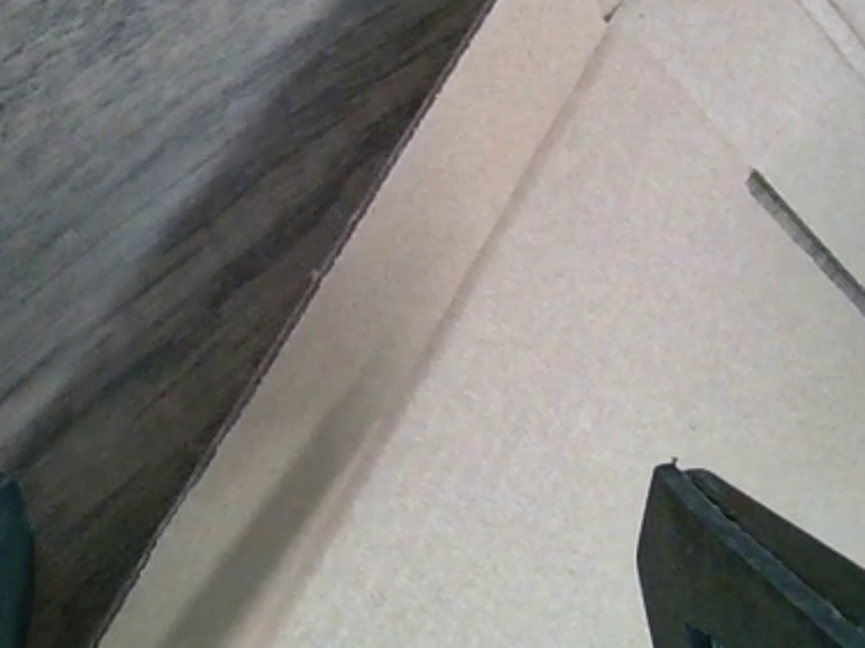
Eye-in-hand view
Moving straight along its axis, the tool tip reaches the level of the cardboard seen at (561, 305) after 0.047 meters.
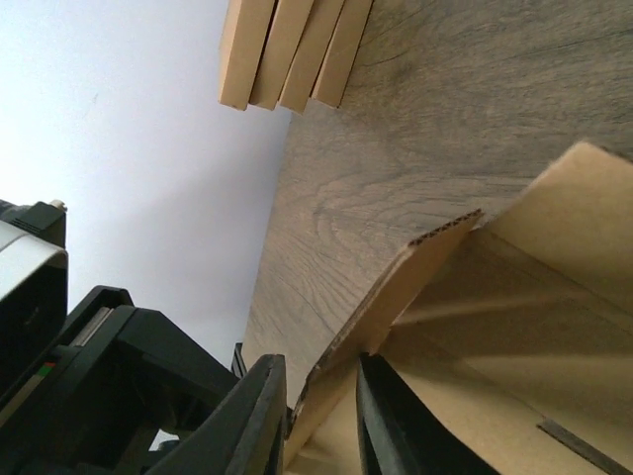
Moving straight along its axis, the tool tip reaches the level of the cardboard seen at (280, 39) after 0.370 meters.
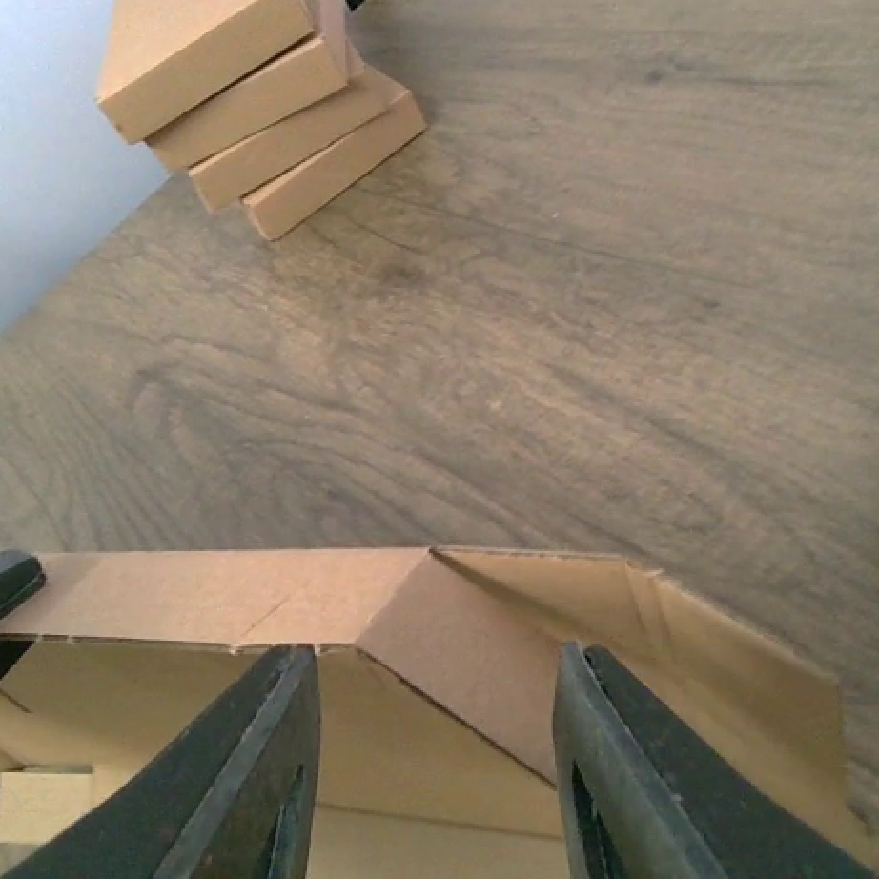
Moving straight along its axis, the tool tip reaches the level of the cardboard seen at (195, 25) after 0.412 meters.
